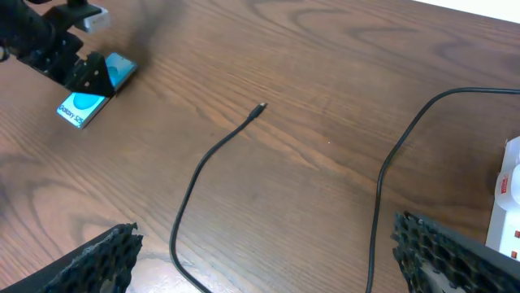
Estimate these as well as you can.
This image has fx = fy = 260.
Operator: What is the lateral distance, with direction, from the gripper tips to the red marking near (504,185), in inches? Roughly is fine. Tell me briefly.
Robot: Roughly 10 inches right for the red marking near (504,185).
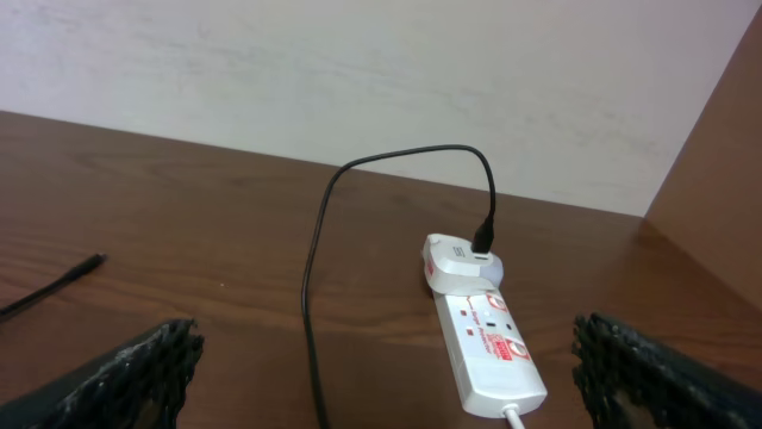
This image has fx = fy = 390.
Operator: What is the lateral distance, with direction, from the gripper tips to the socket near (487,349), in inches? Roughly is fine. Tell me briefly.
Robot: Roughly 3 inches right for the socket near (487,349).
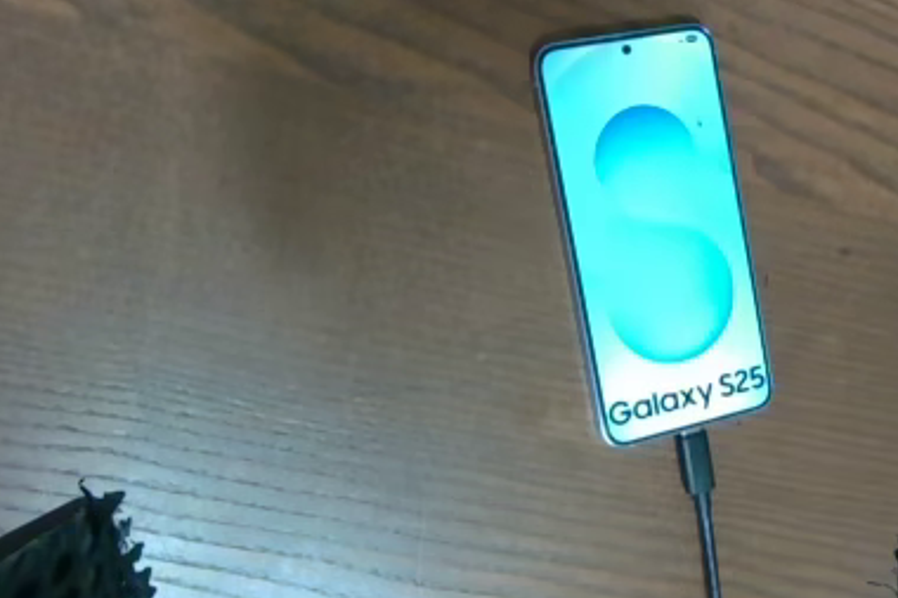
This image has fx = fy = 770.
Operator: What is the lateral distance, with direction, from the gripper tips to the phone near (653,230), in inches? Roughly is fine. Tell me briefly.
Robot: Roughly 2 inches right for the phone near (653,230).
